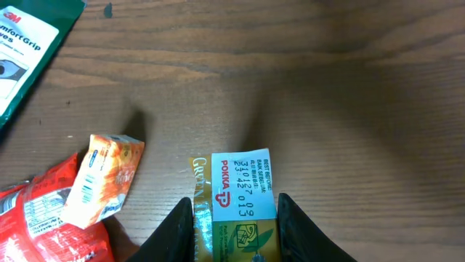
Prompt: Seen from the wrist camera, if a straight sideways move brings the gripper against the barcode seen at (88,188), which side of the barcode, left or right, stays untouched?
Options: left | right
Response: left

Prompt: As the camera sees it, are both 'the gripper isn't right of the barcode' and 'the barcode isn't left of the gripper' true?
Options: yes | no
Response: no

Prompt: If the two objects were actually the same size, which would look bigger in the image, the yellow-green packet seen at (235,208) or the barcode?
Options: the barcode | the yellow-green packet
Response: the yellow-green packet

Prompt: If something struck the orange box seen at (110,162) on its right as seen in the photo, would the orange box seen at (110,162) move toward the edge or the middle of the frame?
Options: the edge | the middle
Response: the edge

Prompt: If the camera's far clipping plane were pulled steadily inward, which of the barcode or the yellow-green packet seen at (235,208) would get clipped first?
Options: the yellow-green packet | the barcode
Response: the barcode

